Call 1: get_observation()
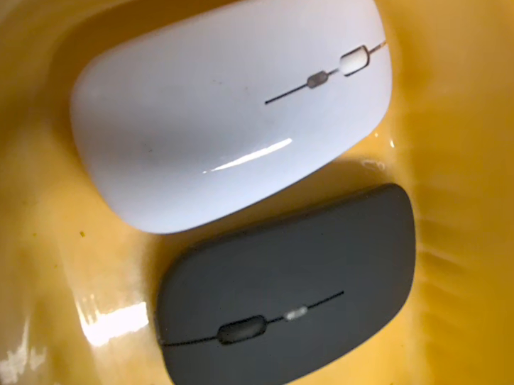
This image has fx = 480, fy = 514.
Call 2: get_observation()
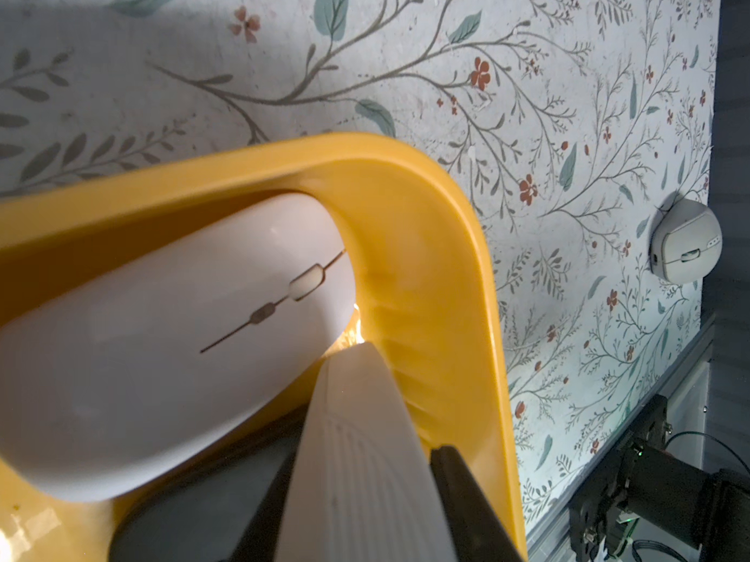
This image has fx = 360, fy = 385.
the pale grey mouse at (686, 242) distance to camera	33.5 centimetres
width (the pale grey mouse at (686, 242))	6.7 centimetres
